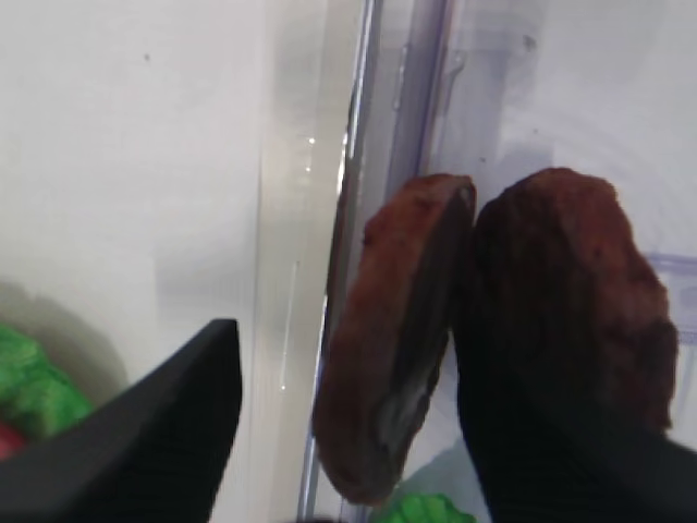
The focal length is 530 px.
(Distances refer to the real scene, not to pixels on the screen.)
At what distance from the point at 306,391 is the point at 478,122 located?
0.114 meters

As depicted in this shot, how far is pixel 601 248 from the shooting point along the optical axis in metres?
0.111

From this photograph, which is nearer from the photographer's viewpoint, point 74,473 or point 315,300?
point 74,473

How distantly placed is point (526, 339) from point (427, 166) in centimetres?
7.3

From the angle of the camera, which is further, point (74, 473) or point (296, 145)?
point (296, 145)

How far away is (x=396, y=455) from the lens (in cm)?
13.4

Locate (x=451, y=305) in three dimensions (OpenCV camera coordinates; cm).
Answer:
(3.1, 1.9, 16.6)

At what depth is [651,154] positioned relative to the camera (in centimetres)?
19.4

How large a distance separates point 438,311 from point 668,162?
0.380 feet

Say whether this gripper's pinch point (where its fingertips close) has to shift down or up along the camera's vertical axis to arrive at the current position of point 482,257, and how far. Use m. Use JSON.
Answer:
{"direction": "up", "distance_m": 0.021}

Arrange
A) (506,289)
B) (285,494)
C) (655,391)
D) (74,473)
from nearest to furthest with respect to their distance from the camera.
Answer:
1. (74,473)
2. (655,391)
3. (506,289)
4. (285,494)

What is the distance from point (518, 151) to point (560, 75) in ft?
0.093

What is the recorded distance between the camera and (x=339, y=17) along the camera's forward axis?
6.59 inches

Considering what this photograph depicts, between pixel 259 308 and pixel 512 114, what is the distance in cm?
11.1

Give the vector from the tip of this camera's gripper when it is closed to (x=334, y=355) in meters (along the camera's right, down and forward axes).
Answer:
(-0.003, -0.003, -0.015)

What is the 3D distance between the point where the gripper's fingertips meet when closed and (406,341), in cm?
1.6

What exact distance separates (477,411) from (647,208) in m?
0.146

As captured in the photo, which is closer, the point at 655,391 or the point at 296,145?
the point at 655,391

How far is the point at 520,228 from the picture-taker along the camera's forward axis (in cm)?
14.3

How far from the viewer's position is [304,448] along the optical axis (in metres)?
0.202

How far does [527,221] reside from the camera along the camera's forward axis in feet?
0.455

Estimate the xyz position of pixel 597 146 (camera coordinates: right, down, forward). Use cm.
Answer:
(8.7, -3.5, 19.1)

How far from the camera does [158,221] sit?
0.573 ft

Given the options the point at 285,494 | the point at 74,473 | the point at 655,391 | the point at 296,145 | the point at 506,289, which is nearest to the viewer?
the point at 74,473

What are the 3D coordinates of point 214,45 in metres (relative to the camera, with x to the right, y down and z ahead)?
(-0.042, -0.061, 0.164)

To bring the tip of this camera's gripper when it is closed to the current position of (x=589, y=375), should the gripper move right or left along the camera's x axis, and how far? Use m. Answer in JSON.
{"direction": "right", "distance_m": 0.049}

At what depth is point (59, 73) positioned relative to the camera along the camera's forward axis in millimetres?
160
